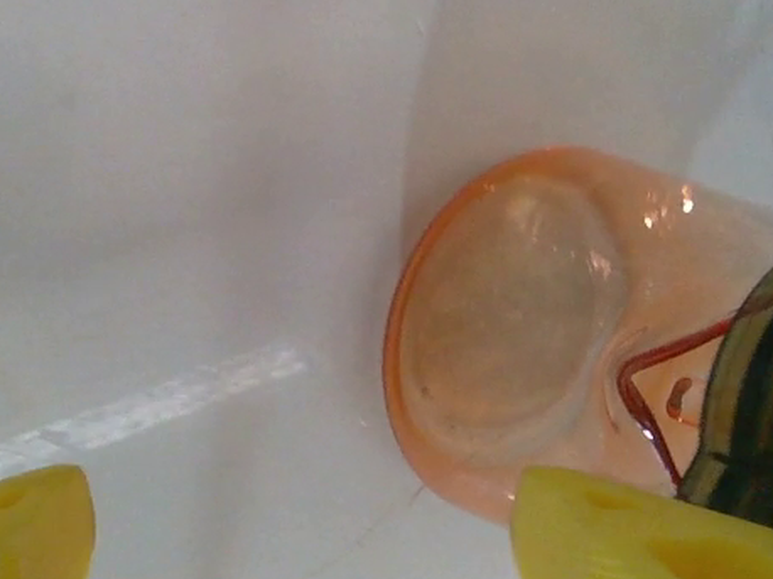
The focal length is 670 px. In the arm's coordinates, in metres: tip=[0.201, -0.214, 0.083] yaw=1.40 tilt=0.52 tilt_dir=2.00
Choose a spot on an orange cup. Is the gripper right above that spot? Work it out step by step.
Orange cup: at (512, 330)
Where the gripper would land: (176, 358)
Gap right in the image ≈ 0.099 m
Gap up in the image ≈ -0.006 m (measured in the arm's xy plane; from this camera angle, the point appears above the landing spot)
Image right, in the arm's axes = (cos(yaw), sin(yaw)) = (cos(1.40), sin(1.40)) = (0.170, 0.985)
Image up, in the arm's axes = (-sin(yaw), cos(yaw)) = (-0.985, 0.170)
Move = gap right × image right + gap up × image up = 0.099 × (0.170, 0.985) + (-0.006) × (-0.985, 0.170) = (0.023, 0.096) m
New position = tip + move = (0.201, -0.214) + (0.023, 0.096) = (0.224, -0.118) m
Length of the move = √(0.023² + 0.096²) = 0.099 m
Lined up (within 0.02 m)? 0.099 ≥ 0.02, so no
